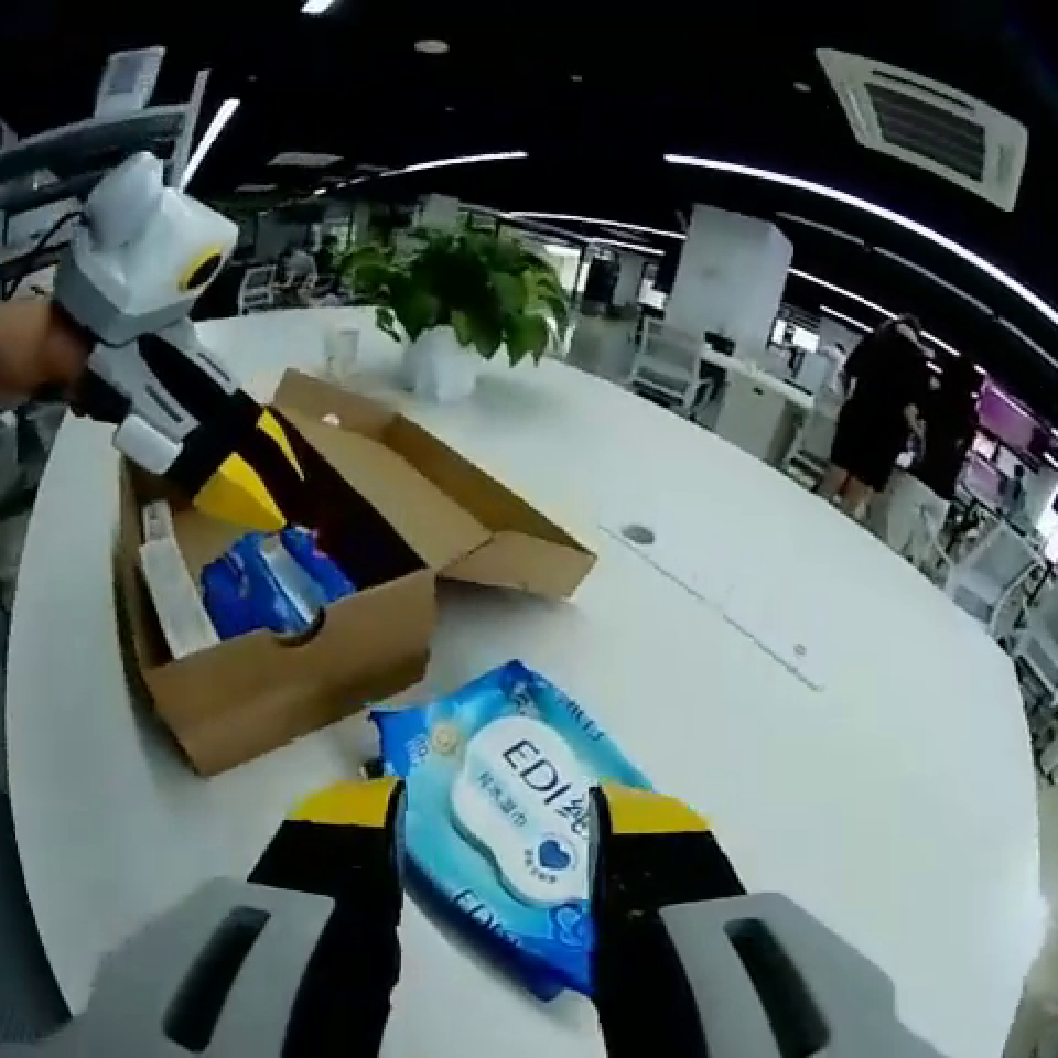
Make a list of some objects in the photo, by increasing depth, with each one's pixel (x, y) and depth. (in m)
1. white small box: [186, 627]; 0.203 m
2. blue plastic package: [499, 772]; 0.213 m
3. blue plastic package: [281, 583]; 0.264 m
4. brown cardboard box: [360, 523]; 0.288 m
5. green potted plant: [452, 298]; 0.598 m
6. white chair: [805, 461]; 2.491 m
7. white chair: [666, 366]; 2.916 m
8. white chair: [256, 285]; 3.816 m

